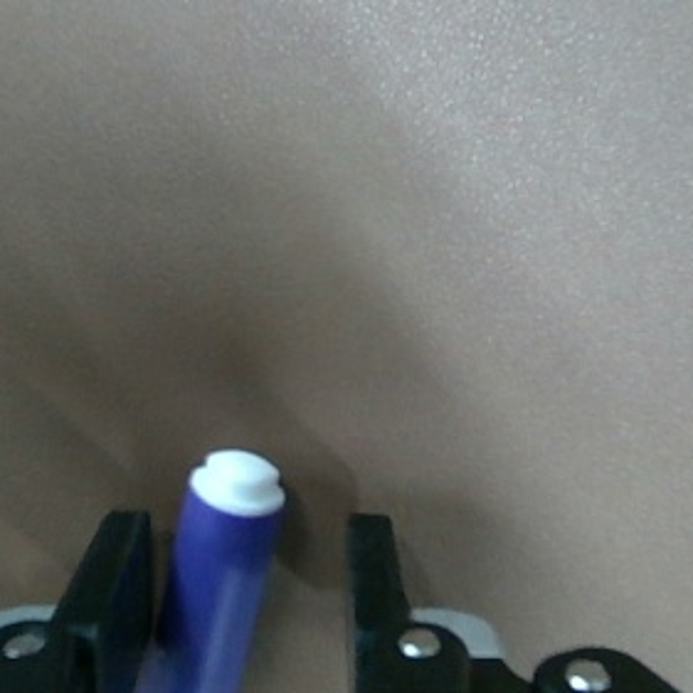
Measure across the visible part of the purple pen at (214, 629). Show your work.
Real size ≈ 1.4 cm
Endpoints: (163, 616), (249, 638)
Size in pixels = √((249 − 163)² + (638 − 616)²) = 89 px
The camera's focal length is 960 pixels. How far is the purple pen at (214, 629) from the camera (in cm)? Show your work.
Depth = focal length × real size ÷ size in pixels = 960 × 1.4 ÷ 89 = 15.1 cm
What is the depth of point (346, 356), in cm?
15.4
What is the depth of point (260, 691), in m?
0.16
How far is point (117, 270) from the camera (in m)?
0.15
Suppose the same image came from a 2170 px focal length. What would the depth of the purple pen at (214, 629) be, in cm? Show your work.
Depth = focal length × real size ÷ size in pixels = 2170 × 1.4 ÷ 89 = 34.1 cm
